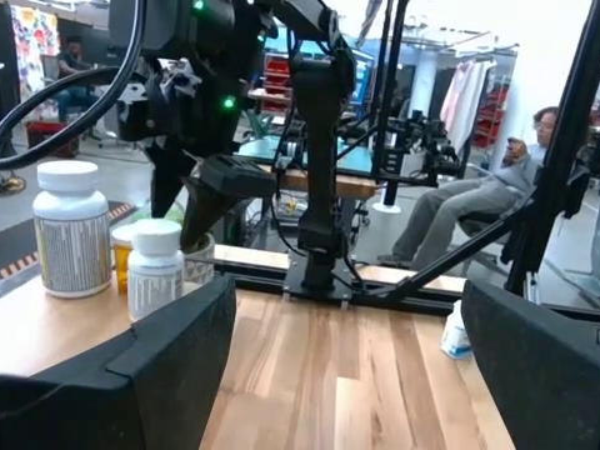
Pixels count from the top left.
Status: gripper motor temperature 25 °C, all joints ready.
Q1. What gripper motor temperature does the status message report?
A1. The gripper motor temperature is 25 °C.

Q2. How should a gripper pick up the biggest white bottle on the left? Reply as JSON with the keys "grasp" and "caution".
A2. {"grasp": "close the jaws around the sides of the bottle's body", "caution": "avoid knocking over the other containers beside it"}

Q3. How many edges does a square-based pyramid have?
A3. Eight edges

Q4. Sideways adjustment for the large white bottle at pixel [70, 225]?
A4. Left by 25.1 cm.

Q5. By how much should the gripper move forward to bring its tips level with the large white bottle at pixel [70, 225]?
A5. 26.6 cm.

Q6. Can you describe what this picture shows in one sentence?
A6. Black robot arms stand around a wooden table with several bottles on it, in a busy workshop where people are sitting in the background.

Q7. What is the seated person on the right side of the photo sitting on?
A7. The person is sitting on a chair.

